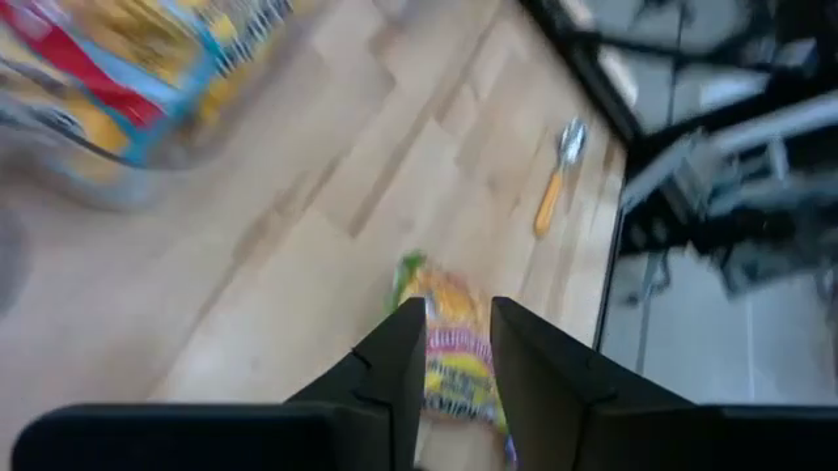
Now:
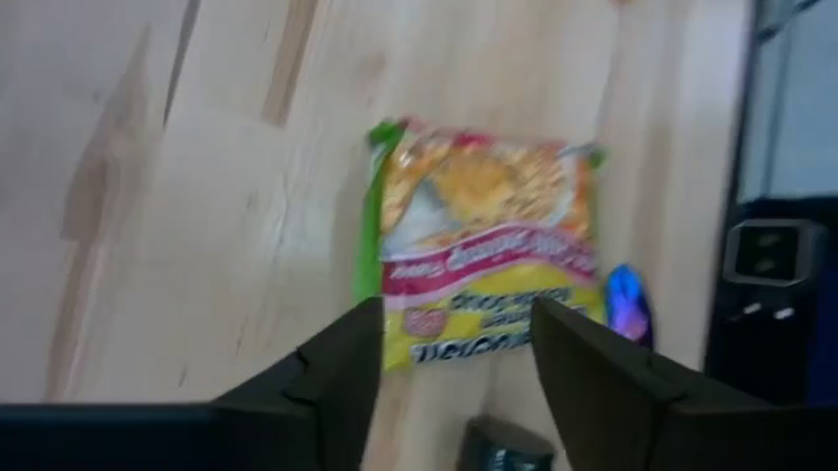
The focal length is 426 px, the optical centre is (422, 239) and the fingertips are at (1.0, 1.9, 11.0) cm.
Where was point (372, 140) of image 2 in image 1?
[404, 262]
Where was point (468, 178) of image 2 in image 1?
[450, 298]
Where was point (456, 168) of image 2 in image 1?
[446, 291]
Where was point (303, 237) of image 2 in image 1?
[349, 307]
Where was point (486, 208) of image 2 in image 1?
[457, 317]
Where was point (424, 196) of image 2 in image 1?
[427, 300]
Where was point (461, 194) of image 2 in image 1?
[446, 304]
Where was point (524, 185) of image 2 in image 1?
[477, 312]
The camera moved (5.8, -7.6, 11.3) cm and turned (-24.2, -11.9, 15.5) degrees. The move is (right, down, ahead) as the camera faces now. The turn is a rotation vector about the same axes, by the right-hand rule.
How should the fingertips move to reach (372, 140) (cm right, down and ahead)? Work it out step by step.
In image 1: (404, 262)
Lens distortion: small
Without the rotation = (404, 262) rotated by (24.2, 11.9, -15.5) degrees = (477, 67)
Parallax in x = 477 − 372 = 105 px
Pixels from centre = 477 − 422 = 55 px
Depth = (focal length × move right − pixels from centre × move ahead) ÷ parallax = (426 × 5.8 − 55 × 11.3) ÷ 105 = (2470.8 − 621.5) ÷ 105 = 1849.3 ÷ 105 = 17.6 cm
Right of the camera = (x − centre x) × depth ÷ focal length = (372 − 422) × 17.6 ÷ 426 = -2.1 cm
Down from the camera = (y − centre y) × depth ÷ focal length = (140 − 239) × 17.6 ÷ 426 = -4.1 cm
Offset = (right, down, depth) − fingertips = (-2.1, -4.1, 17.6) − (1.0, 1.9, 11.0) = (-3.1, -6.0, 6.6) cm
Would closing now pinch that exact spot? no
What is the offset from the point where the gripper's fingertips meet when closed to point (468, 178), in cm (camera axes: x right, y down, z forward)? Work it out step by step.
In image 1: (450, 298)
Lens distortion: small
Without the rotation = (450, 298) rotated by (24.2, 11.9, -15.5) degrees = (535, 91)
Parallax in y = 91 − 178 = -87 px
Pixels from centre = 91 − 239 = -148 px
Depth = (focal length × move down − pixels from centre × move ahead) ÷ parallax = (426 × (-7.6) − (-148) × 11.3) ÷ (-87) = (-3237.6 − (-1672.4)) ÷ (-87) = -1565.2 ÷ (-87) = 18.0 cm
Right of the camera = (x − centre x) × depth ÷ focal length = (468 − 422) × 18.0 ÷ 426 = 1.9 cm
Down from the camera = (y − centre y) × depth ÷ focal length = (178 − 239) × 18.0 ÷ 426 = -2.6 cm
Offset = (right, down, depth) − fingertips = (1.9, -2.6, 18.0) − (1.0, 1.9, 11.0) = (0.9, -4.5, 7.0) cm
Would closing now pinch that exact spot? no
